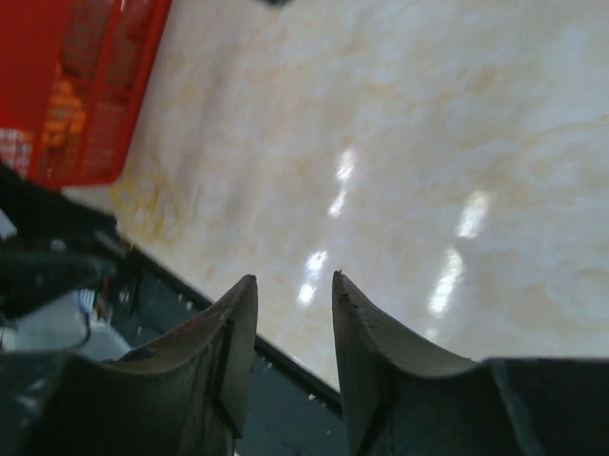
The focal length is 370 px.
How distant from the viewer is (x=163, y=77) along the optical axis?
1.514 ft

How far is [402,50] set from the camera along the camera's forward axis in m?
0.290

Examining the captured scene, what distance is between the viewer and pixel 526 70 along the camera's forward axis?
9.55 inches

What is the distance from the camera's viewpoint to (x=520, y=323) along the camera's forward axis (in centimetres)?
24.9

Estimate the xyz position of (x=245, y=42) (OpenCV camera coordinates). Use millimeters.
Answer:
(-61, -196, 383)

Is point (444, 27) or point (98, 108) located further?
point (98, 108)

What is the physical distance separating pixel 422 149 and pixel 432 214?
50 millimetres

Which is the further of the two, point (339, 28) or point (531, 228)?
point (339, 28)

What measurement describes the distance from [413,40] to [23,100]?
37.9cm

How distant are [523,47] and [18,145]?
0.472m

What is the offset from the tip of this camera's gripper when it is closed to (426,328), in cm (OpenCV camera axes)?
(9.8, 5.5, 13.7)

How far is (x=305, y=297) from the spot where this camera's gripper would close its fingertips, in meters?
0.205

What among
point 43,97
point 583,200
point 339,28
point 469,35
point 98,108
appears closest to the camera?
point 583,200

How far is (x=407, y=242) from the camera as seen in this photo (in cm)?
29.2

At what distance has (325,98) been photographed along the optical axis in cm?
33.0

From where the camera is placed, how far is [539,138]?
0.240 m

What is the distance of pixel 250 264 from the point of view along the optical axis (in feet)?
1.271

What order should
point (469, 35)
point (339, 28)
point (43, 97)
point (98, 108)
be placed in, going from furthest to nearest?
point (98, 108), point (43, 97), point (339, 28), point (469, 35)

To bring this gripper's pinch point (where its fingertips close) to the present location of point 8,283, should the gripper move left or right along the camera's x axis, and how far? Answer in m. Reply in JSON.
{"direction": "left", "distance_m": 0.207}

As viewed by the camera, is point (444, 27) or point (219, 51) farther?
point (219, 51)

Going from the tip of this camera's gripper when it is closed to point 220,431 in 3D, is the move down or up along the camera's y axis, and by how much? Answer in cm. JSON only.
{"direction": "down", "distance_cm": 2.3}

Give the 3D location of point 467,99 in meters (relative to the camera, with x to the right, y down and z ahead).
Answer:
(0.116, -0.094, 0.264)

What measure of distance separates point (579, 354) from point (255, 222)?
282 mm

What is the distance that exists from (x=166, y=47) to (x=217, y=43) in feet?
0.305

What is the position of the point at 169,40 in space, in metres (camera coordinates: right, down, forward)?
(-0.164, -0.234, 0.452)

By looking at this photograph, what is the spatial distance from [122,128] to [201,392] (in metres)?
0.495

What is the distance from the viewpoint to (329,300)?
0.334 metres
